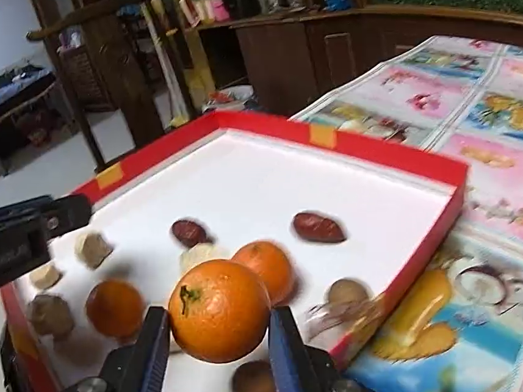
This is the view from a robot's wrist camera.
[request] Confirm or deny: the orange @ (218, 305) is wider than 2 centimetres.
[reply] Yep.
